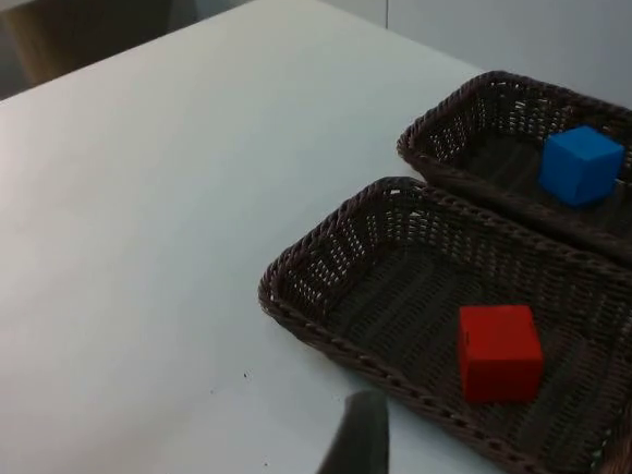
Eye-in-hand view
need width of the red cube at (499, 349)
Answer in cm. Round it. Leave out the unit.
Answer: 5
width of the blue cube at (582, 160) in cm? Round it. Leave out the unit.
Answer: 7
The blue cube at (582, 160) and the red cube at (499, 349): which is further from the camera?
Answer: blue cube
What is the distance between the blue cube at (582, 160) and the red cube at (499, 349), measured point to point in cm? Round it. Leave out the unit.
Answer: 23
